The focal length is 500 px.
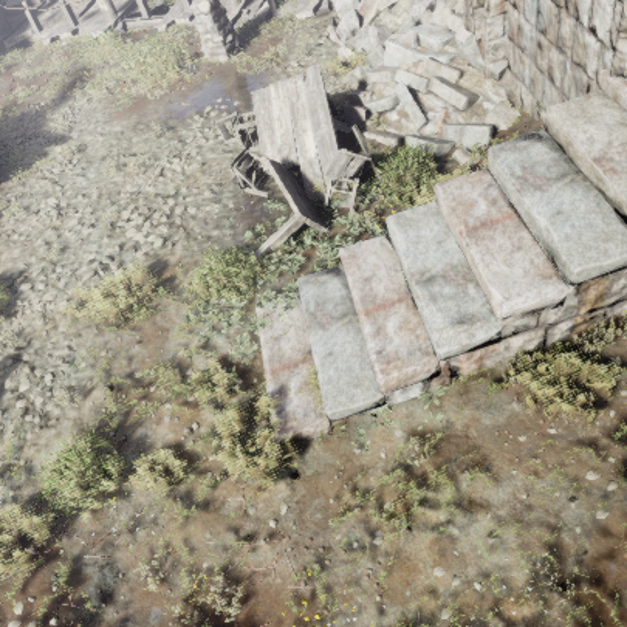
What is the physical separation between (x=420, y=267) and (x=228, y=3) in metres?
12.7

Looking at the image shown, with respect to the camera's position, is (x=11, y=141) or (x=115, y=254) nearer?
(x=115, y=254)

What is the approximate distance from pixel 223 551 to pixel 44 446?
10.1 feet

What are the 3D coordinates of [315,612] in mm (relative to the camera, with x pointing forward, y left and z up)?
(4999, -17, -3247)

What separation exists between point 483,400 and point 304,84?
708 cm

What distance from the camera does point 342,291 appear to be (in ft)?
23.1

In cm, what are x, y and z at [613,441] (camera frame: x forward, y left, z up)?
(462, -308, -131)

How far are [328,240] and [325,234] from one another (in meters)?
0.27

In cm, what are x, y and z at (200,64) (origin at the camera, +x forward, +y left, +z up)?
(1434, 279, 629)

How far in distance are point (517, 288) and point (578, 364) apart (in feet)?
3.65

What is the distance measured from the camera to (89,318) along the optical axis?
855 cm

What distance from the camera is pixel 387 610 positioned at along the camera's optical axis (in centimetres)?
468

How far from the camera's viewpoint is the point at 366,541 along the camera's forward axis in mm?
4989

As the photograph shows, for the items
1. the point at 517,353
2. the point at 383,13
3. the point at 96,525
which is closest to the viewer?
the point at 517,353

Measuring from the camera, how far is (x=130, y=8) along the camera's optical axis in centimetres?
1757

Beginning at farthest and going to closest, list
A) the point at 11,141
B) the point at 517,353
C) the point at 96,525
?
the point at 11,141, the point at 96,525, the point at 517,353

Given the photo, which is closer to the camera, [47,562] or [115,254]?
[47,562]

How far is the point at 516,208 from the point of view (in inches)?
235

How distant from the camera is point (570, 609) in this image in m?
3.94

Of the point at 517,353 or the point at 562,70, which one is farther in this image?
the point at 562,70

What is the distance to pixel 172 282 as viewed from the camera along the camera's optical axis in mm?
8703

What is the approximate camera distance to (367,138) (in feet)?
32.8

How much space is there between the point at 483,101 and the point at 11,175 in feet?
34.2
